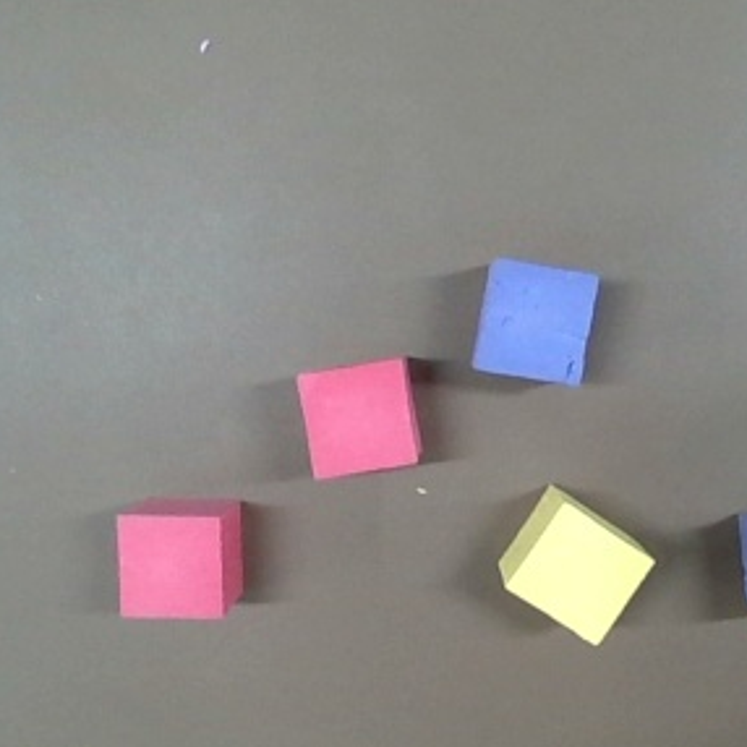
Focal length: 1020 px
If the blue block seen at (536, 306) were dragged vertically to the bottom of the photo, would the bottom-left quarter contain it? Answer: No.
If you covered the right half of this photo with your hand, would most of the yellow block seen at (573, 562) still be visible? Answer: No.
